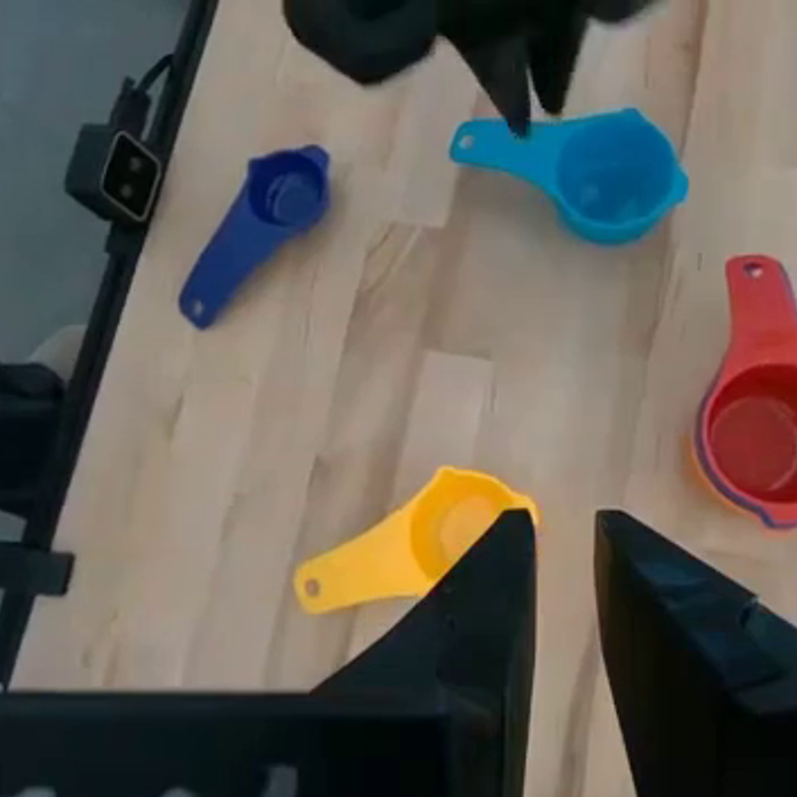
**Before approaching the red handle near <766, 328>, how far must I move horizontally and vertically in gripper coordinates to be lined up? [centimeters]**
12.6cm to the right / 3.7cm down

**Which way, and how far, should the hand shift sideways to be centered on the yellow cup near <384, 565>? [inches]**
2.9in to the left

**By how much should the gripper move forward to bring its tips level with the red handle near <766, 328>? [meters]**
about 0.271m

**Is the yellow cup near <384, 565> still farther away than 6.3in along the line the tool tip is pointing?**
yep

